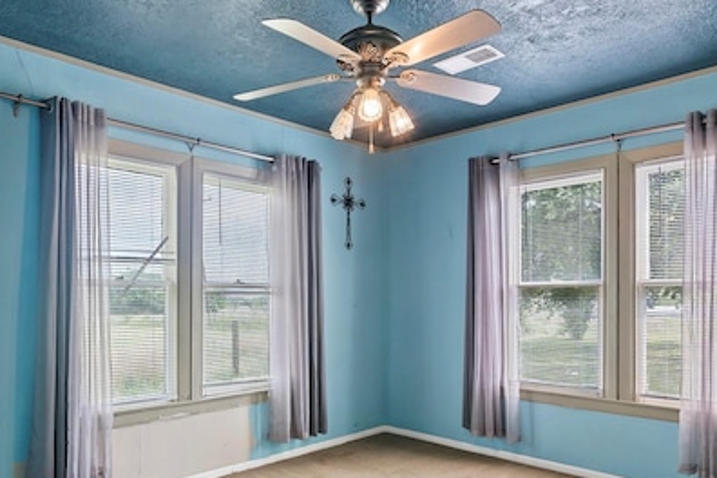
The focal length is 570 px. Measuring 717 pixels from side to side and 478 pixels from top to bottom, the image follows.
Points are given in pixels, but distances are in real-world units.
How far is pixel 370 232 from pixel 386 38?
2.81 m

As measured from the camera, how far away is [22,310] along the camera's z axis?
3.13 meters

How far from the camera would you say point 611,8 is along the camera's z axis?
2942 mm

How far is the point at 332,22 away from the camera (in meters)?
3.02

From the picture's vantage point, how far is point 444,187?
507cm

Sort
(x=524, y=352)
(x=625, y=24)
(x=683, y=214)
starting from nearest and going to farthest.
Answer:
1. (x=625, y=24)
2. (x=683, y=214)
3. (x=524, y=352)

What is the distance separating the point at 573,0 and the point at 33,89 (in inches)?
115

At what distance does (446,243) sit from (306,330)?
147 centimetres

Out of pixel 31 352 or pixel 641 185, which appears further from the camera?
pixel 641 185

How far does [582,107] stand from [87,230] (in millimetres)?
3443

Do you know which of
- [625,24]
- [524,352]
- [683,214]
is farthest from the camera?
[524,352]

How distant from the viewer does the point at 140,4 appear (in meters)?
2.86

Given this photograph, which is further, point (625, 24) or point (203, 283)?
point (203, 283)

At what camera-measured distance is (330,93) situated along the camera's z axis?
13.4 feet

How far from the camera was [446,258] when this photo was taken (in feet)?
16.4

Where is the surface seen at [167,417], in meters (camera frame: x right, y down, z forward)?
(-1.28, 1.20, 3.71)

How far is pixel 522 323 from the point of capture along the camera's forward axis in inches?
176

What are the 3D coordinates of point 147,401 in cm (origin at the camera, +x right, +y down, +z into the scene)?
(-139, 107, 365)

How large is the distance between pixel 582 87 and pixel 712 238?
1.30 m

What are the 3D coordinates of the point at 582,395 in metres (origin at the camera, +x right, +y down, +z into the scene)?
(1.60, 1.13, 4.07)

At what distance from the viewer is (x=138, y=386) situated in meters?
3.63

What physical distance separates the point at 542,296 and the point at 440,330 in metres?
0.97

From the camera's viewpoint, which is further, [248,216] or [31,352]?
[248,216]
